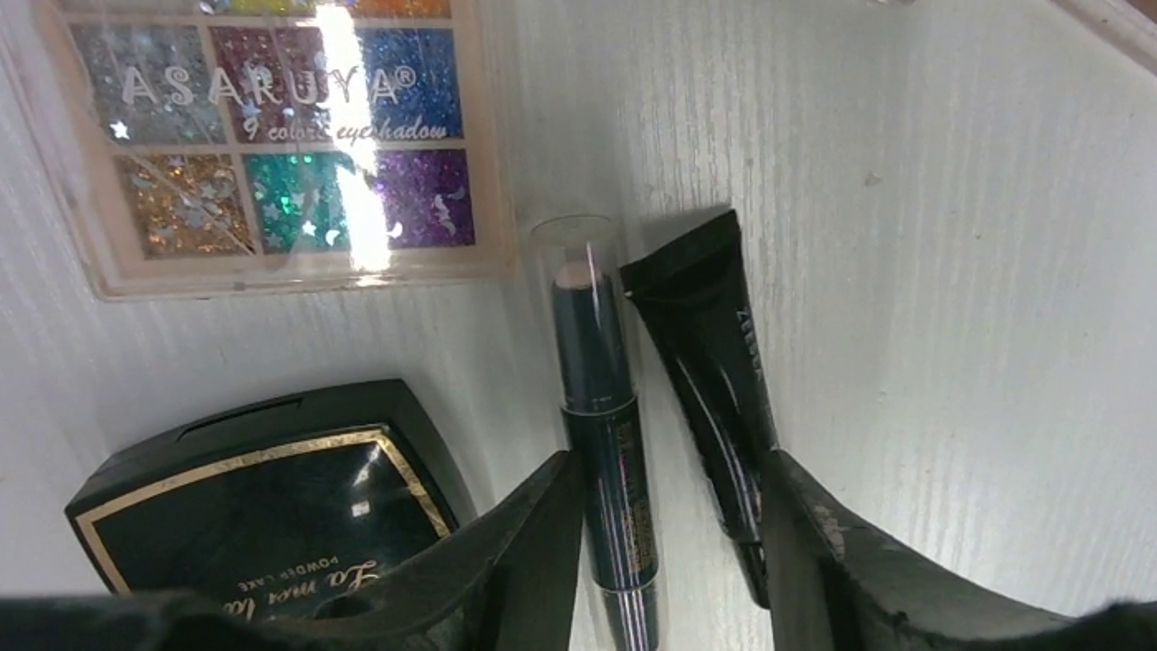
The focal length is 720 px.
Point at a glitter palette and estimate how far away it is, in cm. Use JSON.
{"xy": [280, 113], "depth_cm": 11.8}
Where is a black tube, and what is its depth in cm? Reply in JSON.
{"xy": [686, 284], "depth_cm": 13.9}
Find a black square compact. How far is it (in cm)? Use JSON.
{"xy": [262, 507], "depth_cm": 13.6}
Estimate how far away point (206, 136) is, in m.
0.117
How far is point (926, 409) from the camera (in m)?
0.180
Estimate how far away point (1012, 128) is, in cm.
15.1
